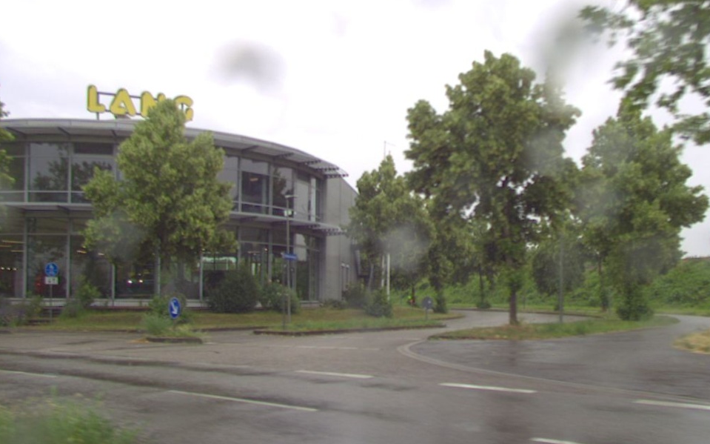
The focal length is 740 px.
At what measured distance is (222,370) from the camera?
13300 millimetres

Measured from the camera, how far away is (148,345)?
20.7 meters

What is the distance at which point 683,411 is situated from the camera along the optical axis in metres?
8.22

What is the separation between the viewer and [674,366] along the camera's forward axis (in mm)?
12935

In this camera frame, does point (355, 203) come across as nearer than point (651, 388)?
No

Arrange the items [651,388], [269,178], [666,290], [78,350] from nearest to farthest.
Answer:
[651,388] < [78,350] < [269,178] < [666,290]

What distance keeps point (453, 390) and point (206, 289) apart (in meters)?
30.5

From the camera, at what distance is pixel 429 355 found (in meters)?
15.8

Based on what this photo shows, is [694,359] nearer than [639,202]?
Yes

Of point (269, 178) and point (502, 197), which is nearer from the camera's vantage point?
point (502, 197)

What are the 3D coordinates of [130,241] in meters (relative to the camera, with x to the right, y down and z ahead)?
(-9.61, 0.85, 31.99)

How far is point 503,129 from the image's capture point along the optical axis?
2217cm

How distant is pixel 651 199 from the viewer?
3604cm

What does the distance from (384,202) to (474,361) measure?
30.7 metres

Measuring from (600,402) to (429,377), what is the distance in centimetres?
344

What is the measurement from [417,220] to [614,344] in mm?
28835

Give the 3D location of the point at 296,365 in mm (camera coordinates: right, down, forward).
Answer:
(-1093, 2625, 13730)

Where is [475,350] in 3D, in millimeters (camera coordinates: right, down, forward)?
(2804, 2905, 16934)

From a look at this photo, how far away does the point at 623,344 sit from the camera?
17724 millimetres

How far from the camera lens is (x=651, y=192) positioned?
35916 mm

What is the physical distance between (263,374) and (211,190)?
2232 cm

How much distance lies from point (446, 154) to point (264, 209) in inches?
956

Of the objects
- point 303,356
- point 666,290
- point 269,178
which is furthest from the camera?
point 666,290
